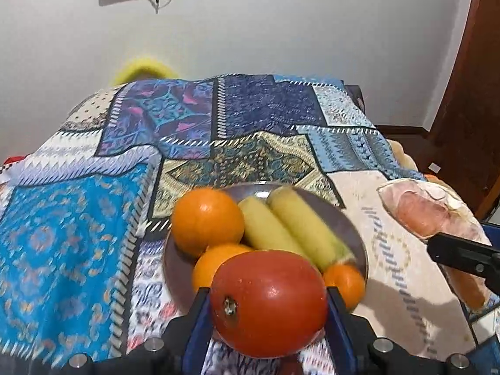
Seen from the wrist camera, is moving the red tomato at (269, 303) toward the metal plate at (354, 231) a move to the right or to the left?
(A) left
(B) right
B
Compared with 3 inches, is the red tomato at (269, 303) wider?
(A) Yes
(B) No
B
quick depth q: does the metal plate at (354, 231) need to go farther from the cam or closer to the cam to get to the red tomato at (269, 303)?
(A) closer
(B) farther
A
In the image, to move the red tomato at (269, 303) to the metal plate at (354, 231), is the direction down or up?
(A) down
(B) up
B
